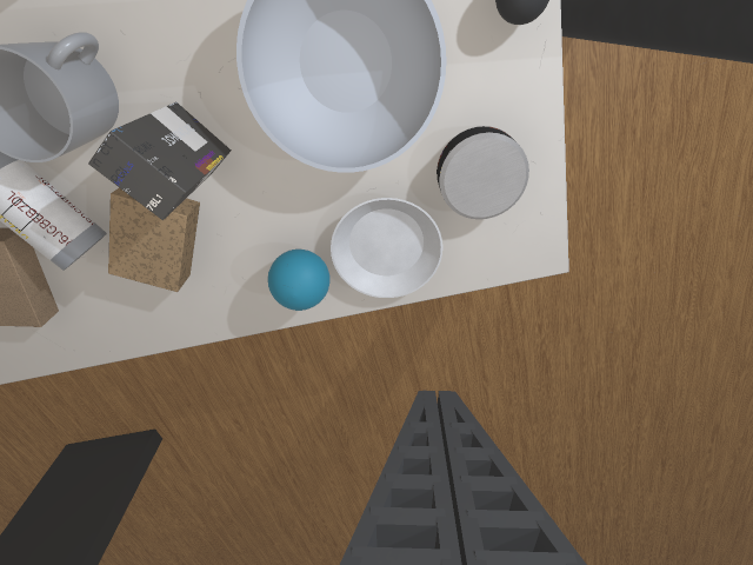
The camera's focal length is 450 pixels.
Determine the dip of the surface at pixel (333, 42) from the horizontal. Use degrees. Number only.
0
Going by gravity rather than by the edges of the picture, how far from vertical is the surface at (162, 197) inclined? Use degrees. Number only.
90
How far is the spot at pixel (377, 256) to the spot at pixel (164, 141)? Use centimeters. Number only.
23.9
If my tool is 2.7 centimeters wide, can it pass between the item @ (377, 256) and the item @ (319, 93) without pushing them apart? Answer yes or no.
yes
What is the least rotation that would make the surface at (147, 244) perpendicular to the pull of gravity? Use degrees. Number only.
0
